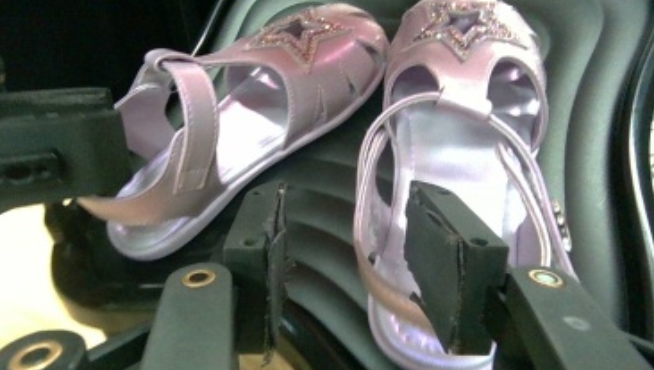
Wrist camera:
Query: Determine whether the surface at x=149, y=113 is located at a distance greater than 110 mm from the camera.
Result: Yep.
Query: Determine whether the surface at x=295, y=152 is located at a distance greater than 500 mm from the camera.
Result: Nope.
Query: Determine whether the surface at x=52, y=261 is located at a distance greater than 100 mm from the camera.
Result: Yep.
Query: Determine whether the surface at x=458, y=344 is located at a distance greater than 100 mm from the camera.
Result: Nope.
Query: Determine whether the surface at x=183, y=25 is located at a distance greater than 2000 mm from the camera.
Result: Nope.
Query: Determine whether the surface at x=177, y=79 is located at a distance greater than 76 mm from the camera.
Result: Yep.
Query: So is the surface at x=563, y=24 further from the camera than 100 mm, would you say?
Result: Yep.
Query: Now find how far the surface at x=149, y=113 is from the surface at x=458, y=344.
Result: 180 mm.
